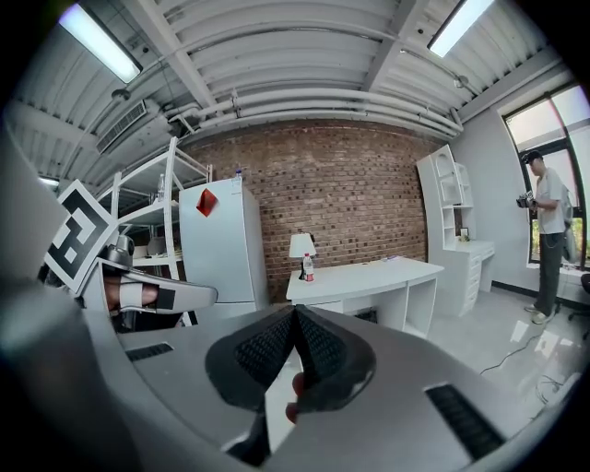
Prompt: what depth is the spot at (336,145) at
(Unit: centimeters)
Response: Approximately 142.8 cm.

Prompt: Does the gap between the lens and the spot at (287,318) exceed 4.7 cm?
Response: Yes.

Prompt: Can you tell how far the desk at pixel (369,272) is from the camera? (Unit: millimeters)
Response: Approximately 1008 mm.

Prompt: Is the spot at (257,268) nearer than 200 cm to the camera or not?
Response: Yes.

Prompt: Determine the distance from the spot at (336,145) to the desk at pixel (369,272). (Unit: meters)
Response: Approximately 1.424 m.

